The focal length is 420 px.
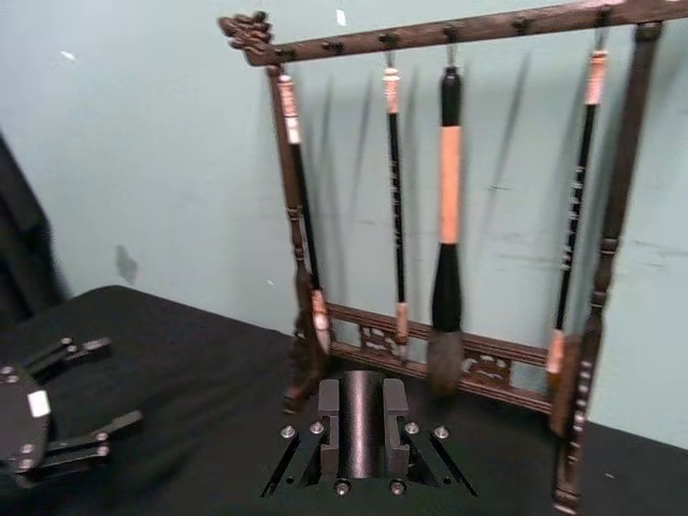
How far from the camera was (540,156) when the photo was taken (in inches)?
12.45

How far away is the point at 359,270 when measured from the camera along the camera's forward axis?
1.514 feet

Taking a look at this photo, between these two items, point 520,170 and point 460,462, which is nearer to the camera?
point 460,462

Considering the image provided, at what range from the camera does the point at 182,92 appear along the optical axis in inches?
19.40

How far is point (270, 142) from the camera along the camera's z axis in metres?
0.46

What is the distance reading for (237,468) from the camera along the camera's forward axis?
0.39 m

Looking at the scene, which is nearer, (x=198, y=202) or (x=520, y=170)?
(x=520, y=170)

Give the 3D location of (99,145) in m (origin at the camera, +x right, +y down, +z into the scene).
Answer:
(-0.361, -0.168, 0.626)

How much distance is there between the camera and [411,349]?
406mm

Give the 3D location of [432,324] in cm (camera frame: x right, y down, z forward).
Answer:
(7.2, 5.2, 33.2)

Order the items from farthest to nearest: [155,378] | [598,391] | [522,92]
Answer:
1. [155,378]
2. [598,391]
3. [522,92]

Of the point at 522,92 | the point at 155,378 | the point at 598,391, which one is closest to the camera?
the point at 522,92

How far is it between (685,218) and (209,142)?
463mm

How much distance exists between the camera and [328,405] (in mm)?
145

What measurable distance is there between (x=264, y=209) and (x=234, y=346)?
188 millimetres

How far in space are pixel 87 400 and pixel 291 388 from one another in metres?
0.26

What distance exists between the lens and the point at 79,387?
0.52 meters

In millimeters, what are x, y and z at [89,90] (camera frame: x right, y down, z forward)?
(-349, -233, 582)

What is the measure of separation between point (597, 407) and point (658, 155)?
0.23 meters

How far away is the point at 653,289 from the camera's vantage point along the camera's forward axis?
31.4 centimetres

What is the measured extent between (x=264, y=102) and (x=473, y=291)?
0.28 m

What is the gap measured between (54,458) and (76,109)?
534 millimetres

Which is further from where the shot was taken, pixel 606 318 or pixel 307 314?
pixel 307 314
